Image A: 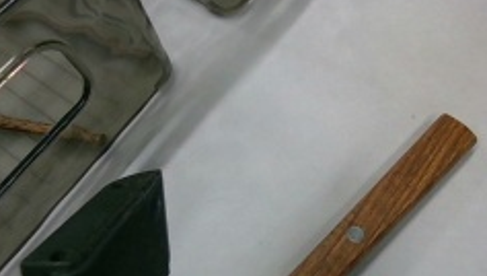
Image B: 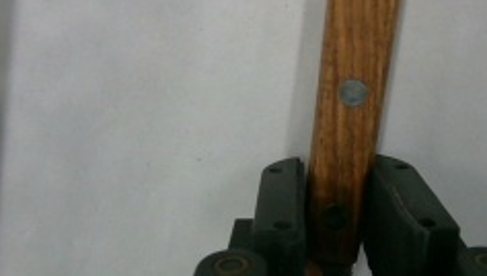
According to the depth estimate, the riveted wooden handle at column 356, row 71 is 3 inches from the camera.
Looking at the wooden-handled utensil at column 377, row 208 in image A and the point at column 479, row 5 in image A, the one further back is the point at column 479, row 5 in image A.
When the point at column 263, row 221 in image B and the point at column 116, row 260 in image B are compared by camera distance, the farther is the point at column 116, row 260 in image B.
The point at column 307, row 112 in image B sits 4 inches from the camera.
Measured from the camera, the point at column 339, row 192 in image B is 3 inches away.
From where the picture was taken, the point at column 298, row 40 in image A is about 8 inches away.
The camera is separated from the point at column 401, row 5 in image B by 4 inches.
